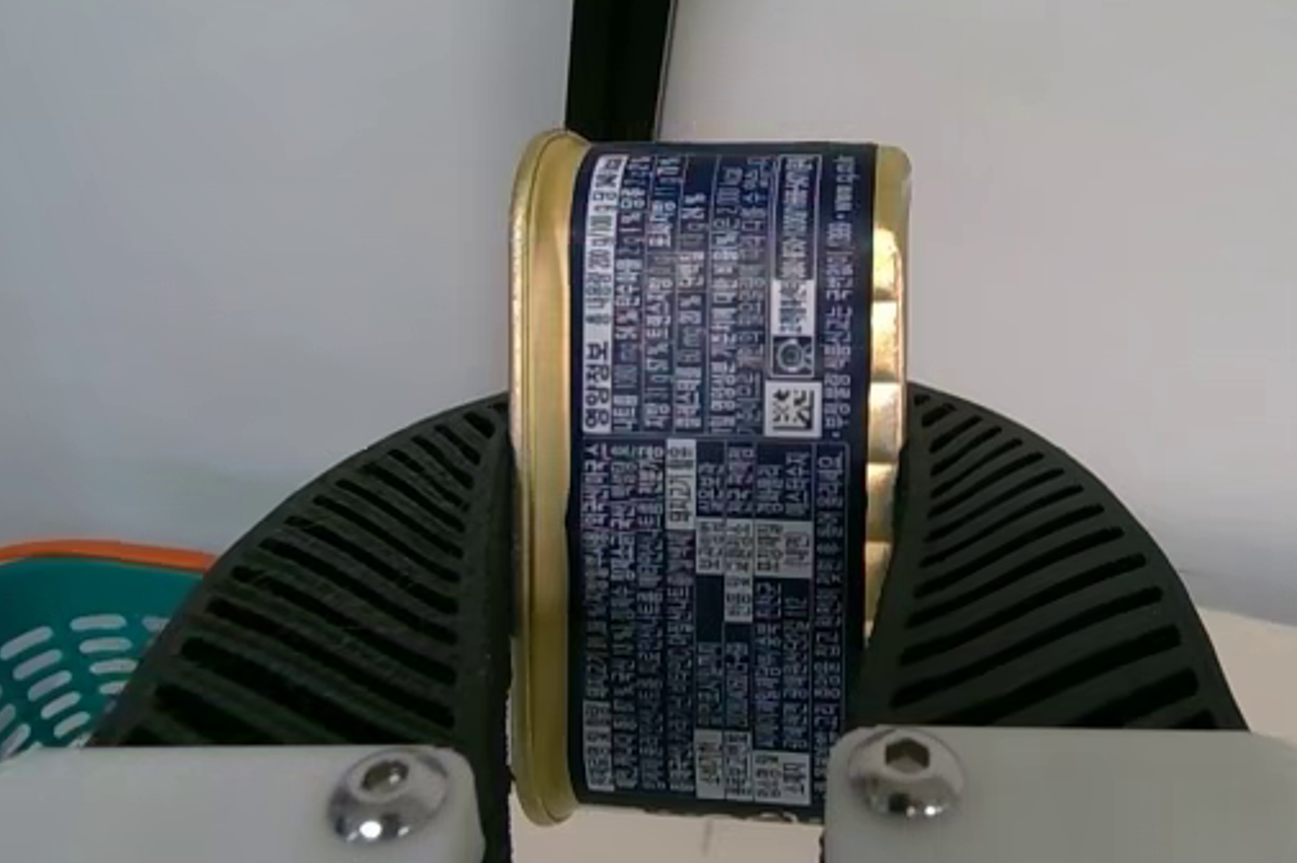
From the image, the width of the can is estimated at 4 cm.
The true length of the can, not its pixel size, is 8 cm.
